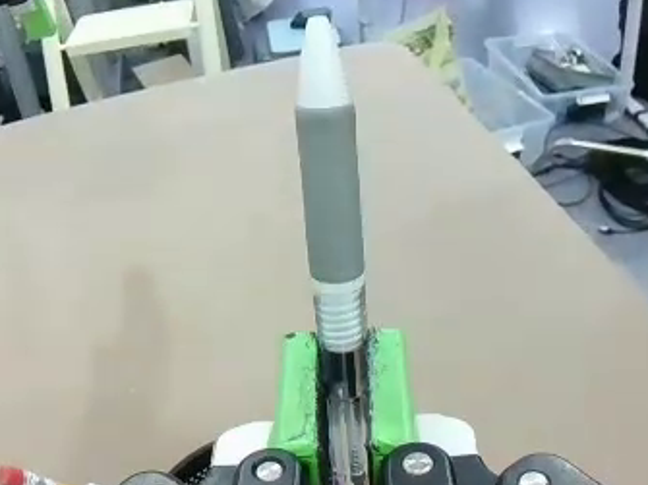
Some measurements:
Along the viewing direction, how far away is pixel (621,138) (centimetres)?
Answer:
197.3
Depth check: which is nearer the camera, pixel (223,294) or pixel (258,174)?
Answer:
pixel (223,294)
How far away does pixel (18,424) sit from the point where this was shot (centimetres)?
Answer:
39.6
Kindly provide the distance between pixel (18,424) and pixel (621,138). Measure in centimetres.
Answer:
196.4
